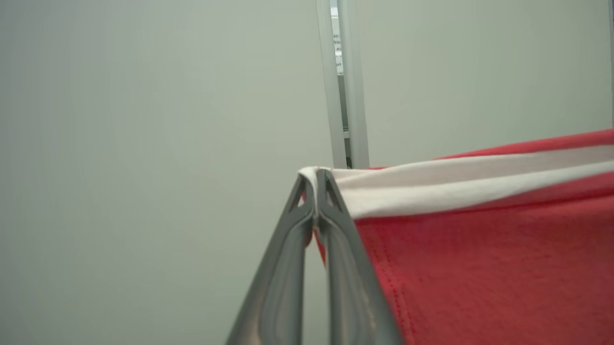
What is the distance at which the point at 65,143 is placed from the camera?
419 millimetres

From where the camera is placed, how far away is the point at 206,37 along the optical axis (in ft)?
1.564

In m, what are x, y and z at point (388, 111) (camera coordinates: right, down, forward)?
(0.187, -0.123, 0.528)

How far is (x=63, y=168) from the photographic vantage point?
1.388 feet

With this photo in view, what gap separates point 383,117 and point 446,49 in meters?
0.224

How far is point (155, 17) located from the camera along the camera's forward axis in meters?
0.466

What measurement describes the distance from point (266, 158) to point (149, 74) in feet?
0.939

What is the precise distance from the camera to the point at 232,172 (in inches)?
19.04

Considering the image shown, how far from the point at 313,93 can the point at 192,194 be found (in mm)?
329

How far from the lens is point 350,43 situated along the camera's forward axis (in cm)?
50.9

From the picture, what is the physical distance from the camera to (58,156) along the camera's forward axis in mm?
419

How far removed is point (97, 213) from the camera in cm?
44.1

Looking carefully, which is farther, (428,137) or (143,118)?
(428,137)

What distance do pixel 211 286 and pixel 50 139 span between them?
422mm

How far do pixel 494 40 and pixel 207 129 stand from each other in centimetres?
71.2

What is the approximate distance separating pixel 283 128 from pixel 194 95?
0.641 ft

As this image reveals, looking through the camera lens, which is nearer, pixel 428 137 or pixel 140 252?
pixel 140 252

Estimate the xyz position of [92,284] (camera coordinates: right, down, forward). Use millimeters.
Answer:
(-440, 245, 457)

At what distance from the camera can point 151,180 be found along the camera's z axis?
1.472 feet

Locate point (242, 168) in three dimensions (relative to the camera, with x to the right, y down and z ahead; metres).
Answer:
(-0.134, 0.006, 0.492)
